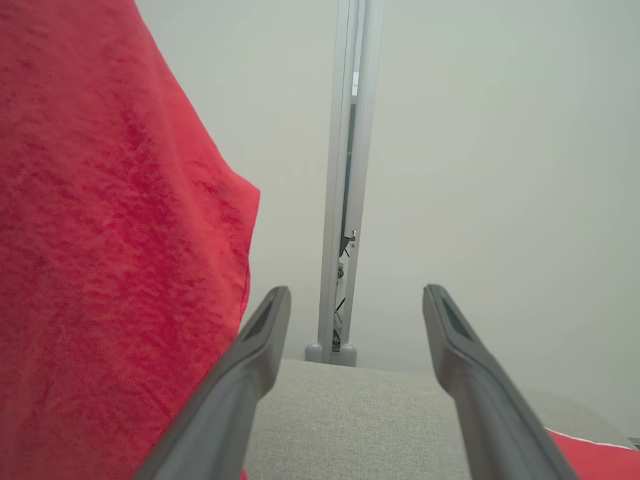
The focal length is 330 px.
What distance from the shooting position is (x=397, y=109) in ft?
2.023

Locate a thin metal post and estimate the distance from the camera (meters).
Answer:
[346,199], 0.672 meters

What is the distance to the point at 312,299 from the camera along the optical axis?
0.707 metres

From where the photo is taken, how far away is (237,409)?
0.223ft

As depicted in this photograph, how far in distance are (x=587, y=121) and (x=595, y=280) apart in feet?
1.016

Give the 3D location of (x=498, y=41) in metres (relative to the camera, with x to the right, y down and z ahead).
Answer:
(0.310, -0.348, 0.566)

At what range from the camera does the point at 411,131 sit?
2.031 ft

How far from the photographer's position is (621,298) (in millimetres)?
606

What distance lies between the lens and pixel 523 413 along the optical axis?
0.056m

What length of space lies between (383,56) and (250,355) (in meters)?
0.648

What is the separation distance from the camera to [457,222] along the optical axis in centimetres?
63.5

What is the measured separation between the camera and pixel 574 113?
56.4cm

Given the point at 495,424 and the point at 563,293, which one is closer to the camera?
the point at 495,424

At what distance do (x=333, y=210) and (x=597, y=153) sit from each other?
0.505 metres

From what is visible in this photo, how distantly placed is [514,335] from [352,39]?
668 millimetres

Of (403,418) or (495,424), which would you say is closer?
(495,424)

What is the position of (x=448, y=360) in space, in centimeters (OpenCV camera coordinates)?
(3.1, 2.9, 7.5)
